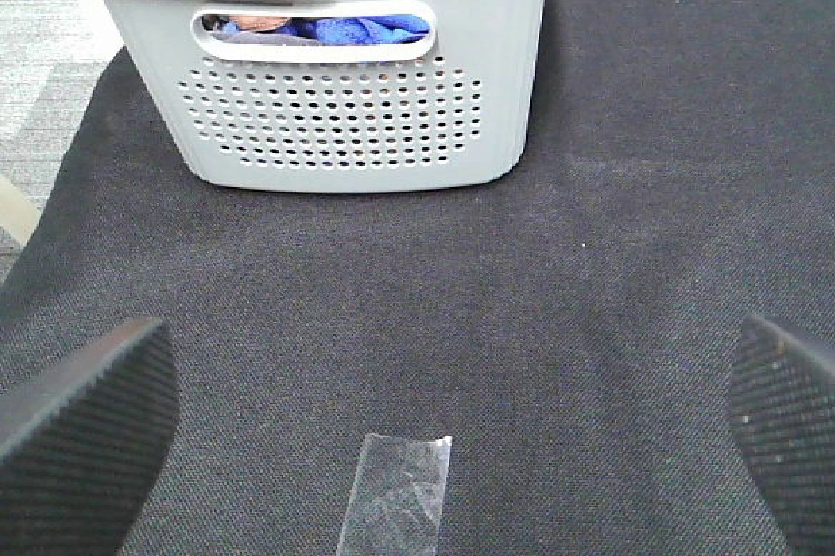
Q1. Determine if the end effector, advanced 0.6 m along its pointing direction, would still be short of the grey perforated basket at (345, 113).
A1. nope

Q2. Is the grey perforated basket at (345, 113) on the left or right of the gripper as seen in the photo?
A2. left

